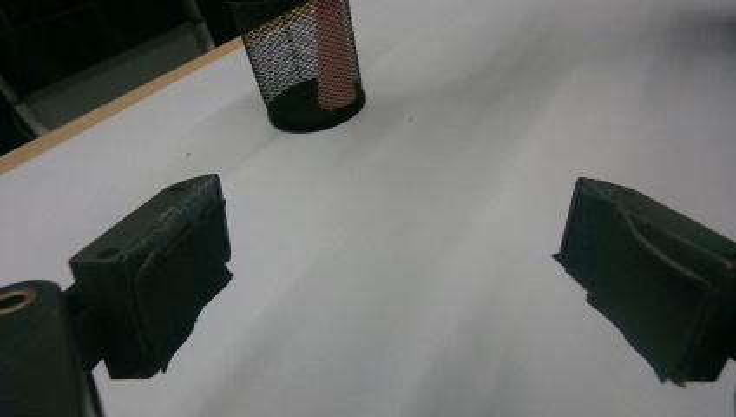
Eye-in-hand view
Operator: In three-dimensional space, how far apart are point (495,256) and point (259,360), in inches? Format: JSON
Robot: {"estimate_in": 4.6}
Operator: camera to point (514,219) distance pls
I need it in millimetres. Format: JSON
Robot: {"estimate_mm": 194}
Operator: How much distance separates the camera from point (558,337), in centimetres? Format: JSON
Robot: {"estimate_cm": 14.6}
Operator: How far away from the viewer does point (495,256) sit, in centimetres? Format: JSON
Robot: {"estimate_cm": 17.9}
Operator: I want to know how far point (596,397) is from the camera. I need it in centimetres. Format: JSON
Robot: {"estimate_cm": 12.8}
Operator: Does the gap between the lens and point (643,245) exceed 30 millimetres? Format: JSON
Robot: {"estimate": true}
